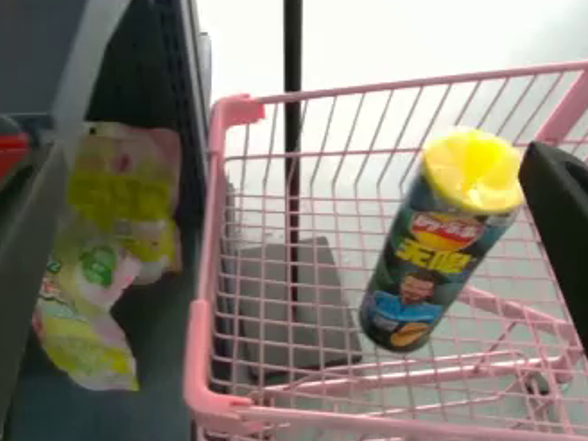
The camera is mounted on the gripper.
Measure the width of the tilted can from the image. 6.7 cm
